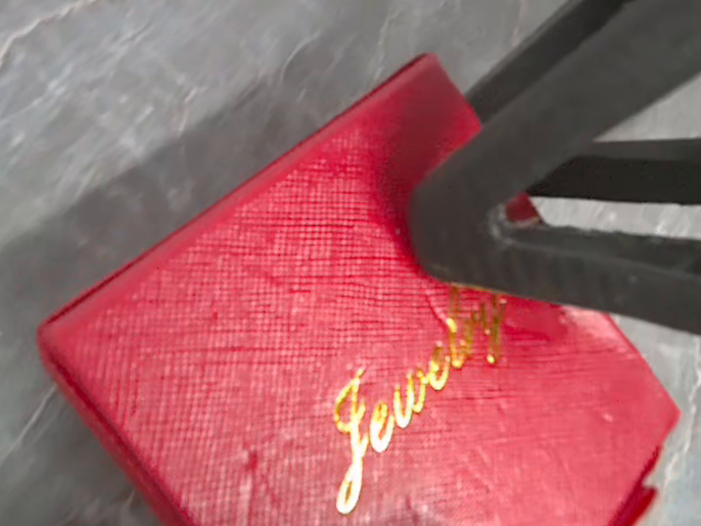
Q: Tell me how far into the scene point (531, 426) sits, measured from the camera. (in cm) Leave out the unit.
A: 11.6
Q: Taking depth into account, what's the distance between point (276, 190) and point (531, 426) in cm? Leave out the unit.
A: 5.8
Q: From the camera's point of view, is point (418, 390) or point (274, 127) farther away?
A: point (274, 127)
